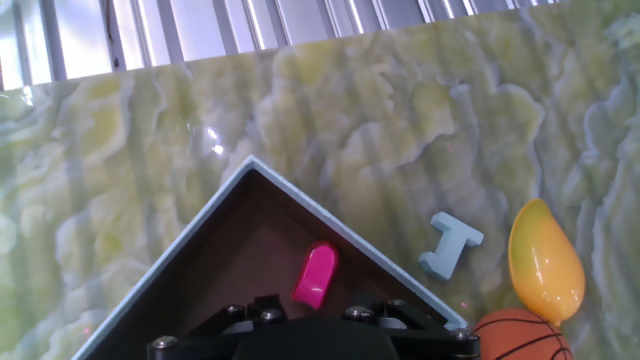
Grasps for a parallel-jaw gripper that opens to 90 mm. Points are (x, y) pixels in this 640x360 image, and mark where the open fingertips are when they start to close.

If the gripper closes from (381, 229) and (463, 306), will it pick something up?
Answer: No

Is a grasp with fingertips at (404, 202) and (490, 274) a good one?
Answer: Yes

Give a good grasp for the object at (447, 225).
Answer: [[399, 207], [482, 279]]

